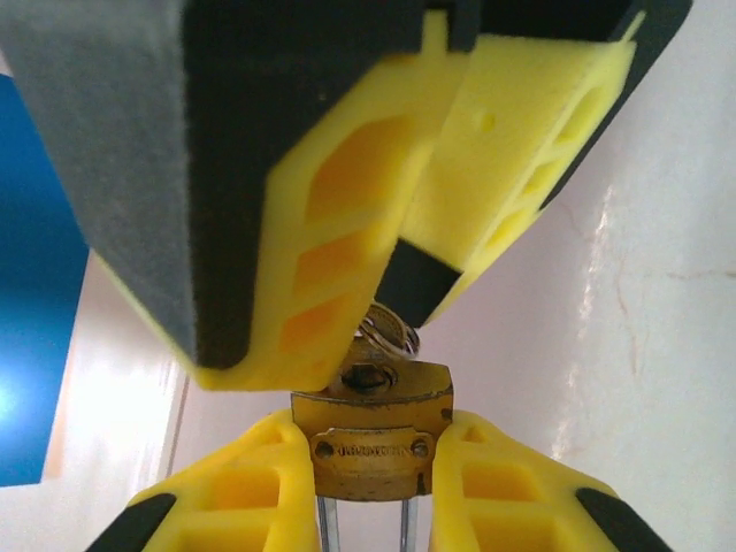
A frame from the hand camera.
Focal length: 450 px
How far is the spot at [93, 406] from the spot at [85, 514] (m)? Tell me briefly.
Close to 0.127 meters.
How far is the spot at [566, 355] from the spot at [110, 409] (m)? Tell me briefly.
Close to 0.523 meters.
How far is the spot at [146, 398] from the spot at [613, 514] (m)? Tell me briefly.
Close to 0.579 meters.
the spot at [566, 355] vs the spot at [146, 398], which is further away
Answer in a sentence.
The spot at [146, 398] is deeper.
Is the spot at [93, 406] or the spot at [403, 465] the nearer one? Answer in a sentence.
The spot at [403, 465] is closer to the camera.
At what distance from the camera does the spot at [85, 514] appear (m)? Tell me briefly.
Approximately 0.515 meters.
